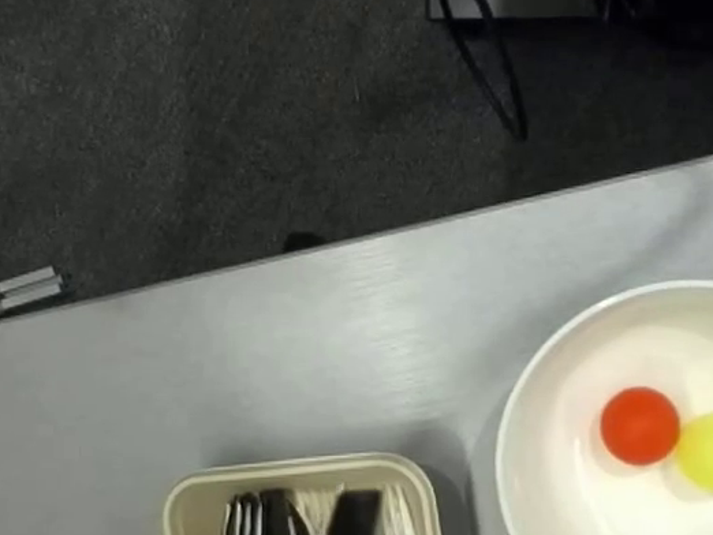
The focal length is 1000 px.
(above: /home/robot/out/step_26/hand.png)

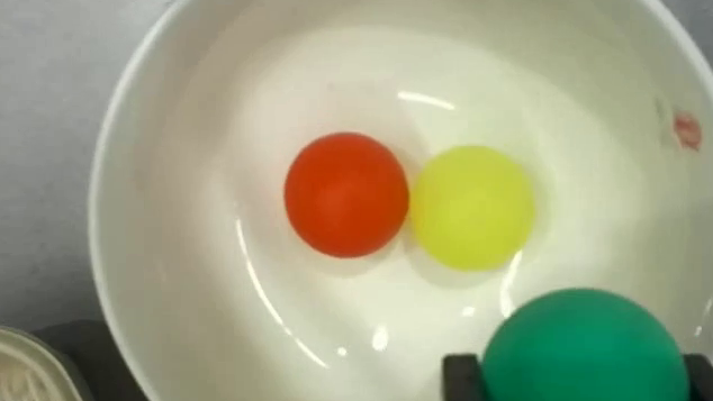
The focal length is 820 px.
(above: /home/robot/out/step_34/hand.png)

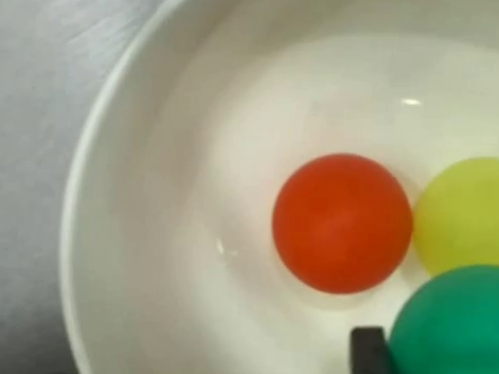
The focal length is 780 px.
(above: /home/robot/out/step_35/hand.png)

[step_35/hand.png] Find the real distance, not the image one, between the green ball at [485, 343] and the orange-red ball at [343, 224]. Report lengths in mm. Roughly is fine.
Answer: Approx. 71 millimetres
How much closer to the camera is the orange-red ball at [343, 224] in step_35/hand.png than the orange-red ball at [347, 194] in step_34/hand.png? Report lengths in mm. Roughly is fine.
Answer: 42 millimetres
